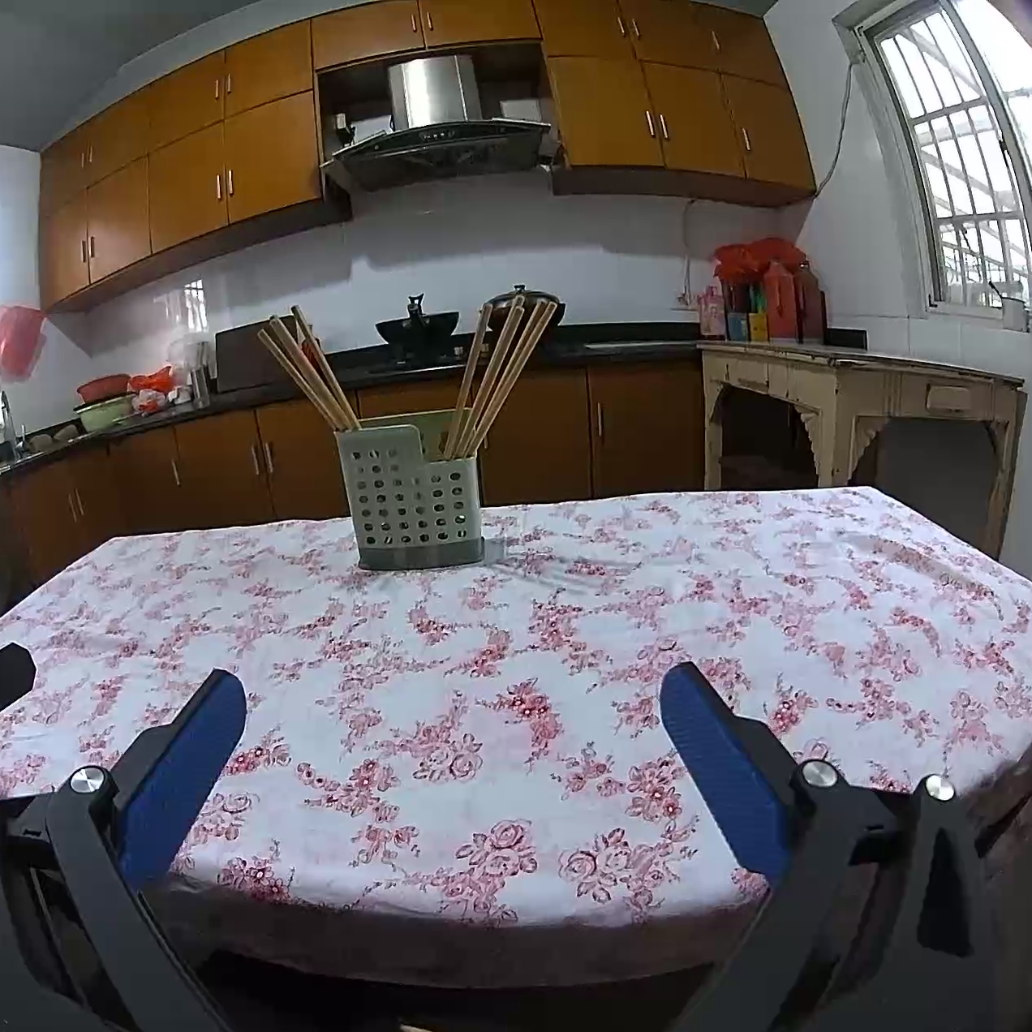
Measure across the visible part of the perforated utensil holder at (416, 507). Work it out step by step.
Real size ≈ 12.5 cm
Edge pixels: (349, 499), (477, 485)
Apparent size = √((477 − 349)² + (499 − 485)²) = 129 px
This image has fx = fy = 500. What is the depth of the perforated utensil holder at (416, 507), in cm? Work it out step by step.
Depth = focal length × real size / apparent size = 500 × 12.5 / 129 = 48.4 cm
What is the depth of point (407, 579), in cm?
47.4
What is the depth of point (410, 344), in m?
1.73
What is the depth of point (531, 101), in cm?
161.1
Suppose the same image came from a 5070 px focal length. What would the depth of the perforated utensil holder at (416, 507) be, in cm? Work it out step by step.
Depth = focal length × real size / apparent size = 5070 × 12.5 / 129 = 491.3 cm
